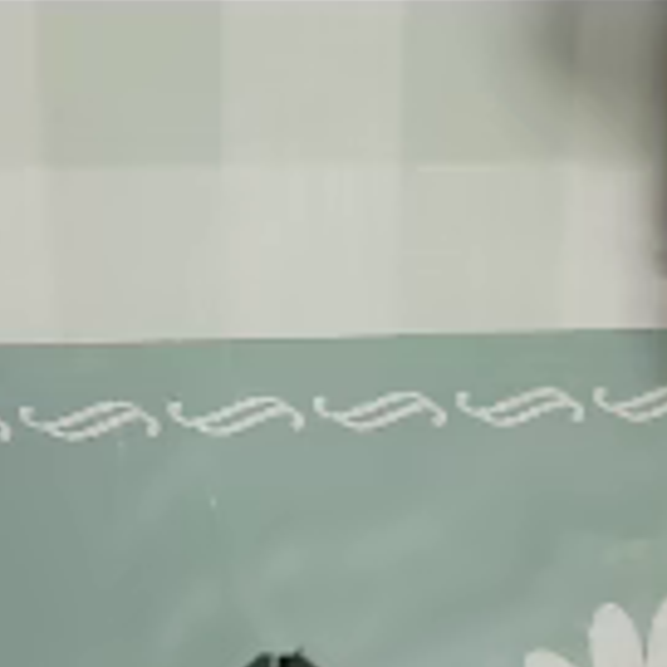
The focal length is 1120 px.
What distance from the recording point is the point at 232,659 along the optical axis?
0.312m

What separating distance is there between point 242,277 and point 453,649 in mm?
123

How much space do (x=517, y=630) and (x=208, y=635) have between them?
0.089 metres

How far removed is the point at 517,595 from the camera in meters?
0.319

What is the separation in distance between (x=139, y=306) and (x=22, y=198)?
39 millimetres

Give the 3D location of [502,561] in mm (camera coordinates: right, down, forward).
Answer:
(48, 65, 317)

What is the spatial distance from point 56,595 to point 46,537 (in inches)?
0.71

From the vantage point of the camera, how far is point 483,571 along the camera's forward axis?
0.316 m

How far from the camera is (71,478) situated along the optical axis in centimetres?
29.2

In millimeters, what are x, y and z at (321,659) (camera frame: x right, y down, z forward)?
(-3, 93, 313)

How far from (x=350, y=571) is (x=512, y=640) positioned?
0.053 m

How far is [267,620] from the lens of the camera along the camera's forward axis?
1.013ft

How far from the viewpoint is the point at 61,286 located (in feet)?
0.929

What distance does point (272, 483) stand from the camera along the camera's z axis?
303 millimetres

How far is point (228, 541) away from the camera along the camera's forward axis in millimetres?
304

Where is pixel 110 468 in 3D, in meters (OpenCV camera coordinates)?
(-0.059, 0.036, 0.294)

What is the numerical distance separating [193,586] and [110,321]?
0.253 feet

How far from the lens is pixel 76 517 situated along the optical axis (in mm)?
295
